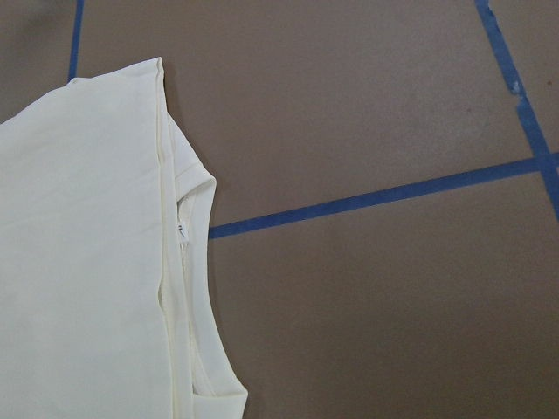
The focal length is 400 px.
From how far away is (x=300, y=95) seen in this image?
13.34 inches

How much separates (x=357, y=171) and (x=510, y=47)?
0.145 m

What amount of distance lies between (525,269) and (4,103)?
531 millimetres

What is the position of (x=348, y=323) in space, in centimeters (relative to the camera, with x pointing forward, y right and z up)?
(26.5, 4.4, -7.6)

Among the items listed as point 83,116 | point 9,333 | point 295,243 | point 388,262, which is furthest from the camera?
point 83,116

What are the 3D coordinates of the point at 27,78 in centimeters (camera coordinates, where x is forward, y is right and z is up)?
(45.9, -28.9, 14.8)

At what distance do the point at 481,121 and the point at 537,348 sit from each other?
15.2 cm

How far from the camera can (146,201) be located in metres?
0.343

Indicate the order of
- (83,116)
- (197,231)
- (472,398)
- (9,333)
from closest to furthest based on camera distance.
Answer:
(472,398) < (197,231) < (9,333) < (83,116)

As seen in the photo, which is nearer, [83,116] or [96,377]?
[96,377]

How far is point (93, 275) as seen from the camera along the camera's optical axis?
33.4cm

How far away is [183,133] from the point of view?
1.192 feet

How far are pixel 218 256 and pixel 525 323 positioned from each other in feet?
0.680

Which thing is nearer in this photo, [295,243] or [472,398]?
[472,398]

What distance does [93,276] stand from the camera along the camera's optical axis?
33.4cm

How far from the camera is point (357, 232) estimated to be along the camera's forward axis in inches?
11.16

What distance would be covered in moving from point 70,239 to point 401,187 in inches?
11.13

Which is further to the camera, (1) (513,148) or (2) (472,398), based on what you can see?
(1) (513,148)

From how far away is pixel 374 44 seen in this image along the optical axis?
33.4 centimetres

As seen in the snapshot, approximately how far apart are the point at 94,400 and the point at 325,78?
0.306 m

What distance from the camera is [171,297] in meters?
0.304

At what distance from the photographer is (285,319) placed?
278mm

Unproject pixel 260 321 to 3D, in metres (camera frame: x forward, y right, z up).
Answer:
(0.283, -0.014, -0.079)
